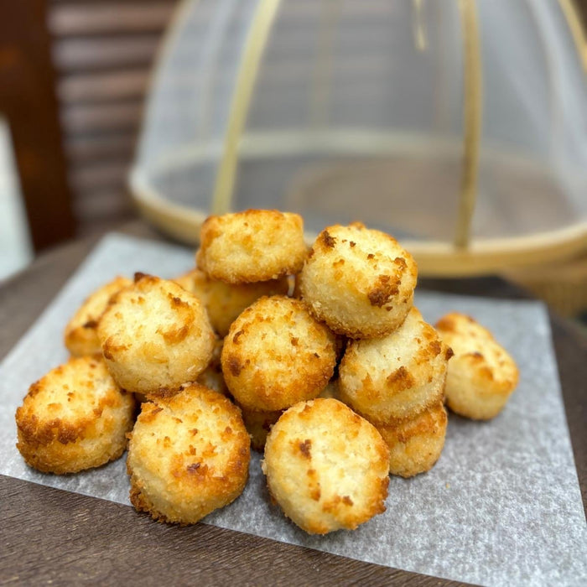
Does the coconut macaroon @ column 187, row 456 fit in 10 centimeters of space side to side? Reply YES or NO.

YES

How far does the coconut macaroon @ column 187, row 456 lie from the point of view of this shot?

31.0 centimeters

